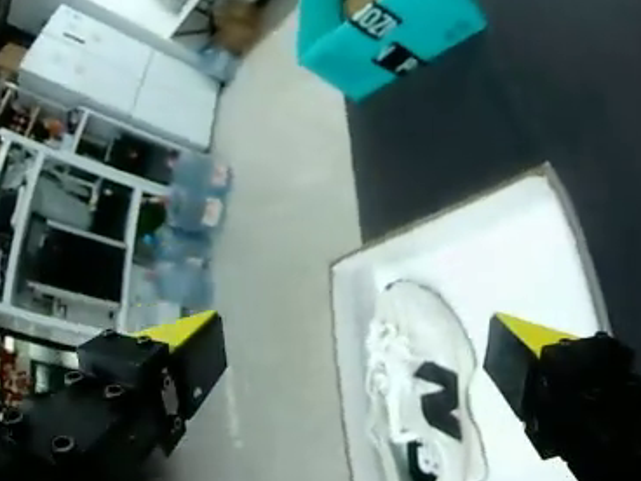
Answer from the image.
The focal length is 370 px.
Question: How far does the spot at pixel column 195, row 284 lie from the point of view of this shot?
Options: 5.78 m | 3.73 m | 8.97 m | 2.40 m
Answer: 2.40 m

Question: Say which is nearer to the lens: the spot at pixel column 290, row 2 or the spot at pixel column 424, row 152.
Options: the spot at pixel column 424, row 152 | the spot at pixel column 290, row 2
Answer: the spot at pixel column 424, row 152

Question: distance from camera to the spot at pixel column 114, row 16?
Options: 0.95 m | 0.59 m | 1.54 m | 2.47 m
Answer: 2.47 m

